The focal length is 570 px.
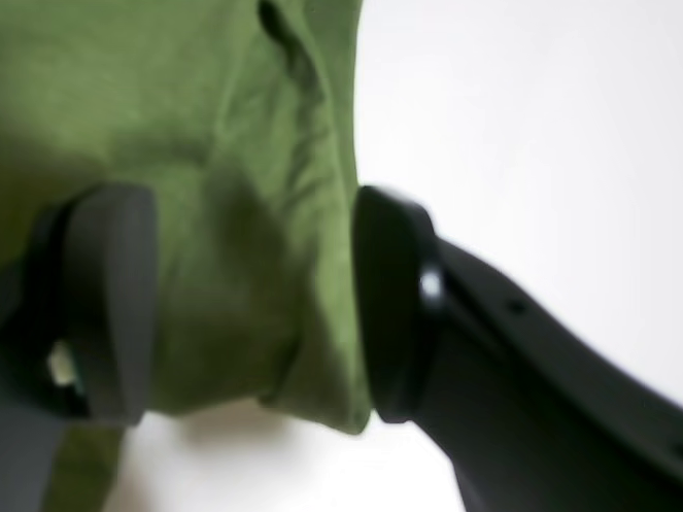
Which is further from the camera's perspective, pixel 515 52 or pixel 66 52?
pixel 515 52

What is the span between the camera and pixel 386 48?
8.71 inches

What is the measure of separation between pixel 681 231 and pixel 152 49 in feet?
0.692

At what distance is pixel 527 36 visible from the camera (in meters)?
0.236

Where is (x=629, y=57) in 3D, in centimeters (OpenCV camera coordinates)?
(11.3, -8.0, 24.5)

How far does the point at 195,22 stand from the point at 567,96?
146 millimetres

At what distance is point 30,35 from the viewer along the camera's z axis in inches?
6.55

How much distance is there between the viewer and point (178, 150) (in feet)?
0.579

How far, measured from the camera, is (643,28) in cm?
24.9

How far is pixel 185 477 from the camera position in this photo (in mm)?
176

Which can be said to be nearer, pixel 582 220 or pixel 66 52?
pixel 66 52

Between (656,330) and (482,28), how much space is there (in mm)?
134

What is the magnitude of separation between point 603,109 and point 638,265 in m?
0.062

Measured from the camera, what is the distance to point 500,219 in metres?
0.224

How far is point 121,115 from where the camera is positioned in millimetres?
170

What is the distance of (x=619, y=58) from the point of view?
244 mm

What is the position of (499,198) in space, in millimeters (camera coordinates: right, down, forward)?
(58, -22, 225)

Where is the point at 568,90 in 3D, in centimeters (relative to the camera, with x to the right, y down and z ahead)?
(8.6, -6.5, 23.7)

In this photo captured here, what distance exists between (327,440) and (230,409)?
3.5cm

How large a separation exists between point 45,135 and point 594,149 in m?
0.202
